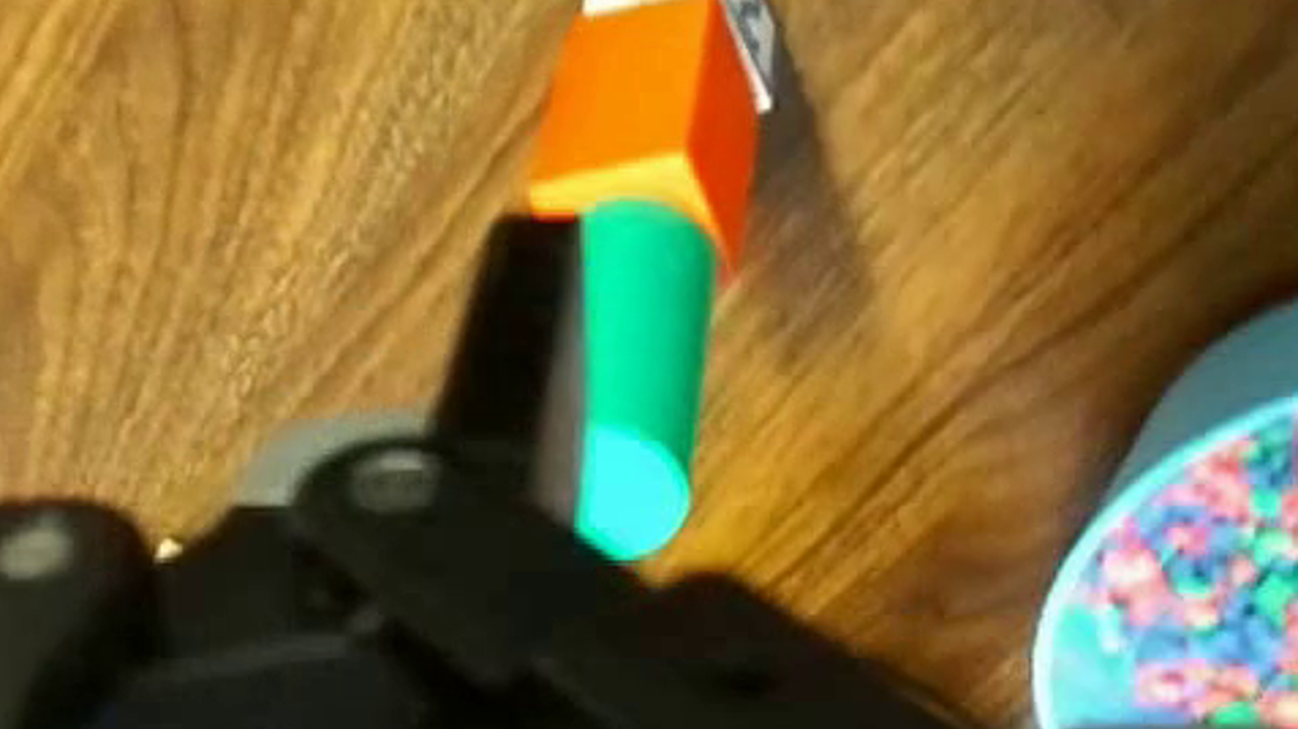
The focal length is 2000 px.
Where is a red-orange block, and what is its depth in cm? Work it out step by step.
Position in the image: (649, 134)
Opposite edges: (553, 86), (755, 143)
Size in the image = √((755 − 553)² + (143 − 86)²) = 210 px
Physical size ≈ 3.9 cm
Distance from the camera = focal length × physical size / size in the image = 2000 × 3.9 / 210 = 37.1 cm
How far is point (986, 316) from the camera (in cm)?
46.3
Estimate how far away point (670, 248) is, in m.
0.33
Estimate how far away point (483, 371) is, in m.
0.13
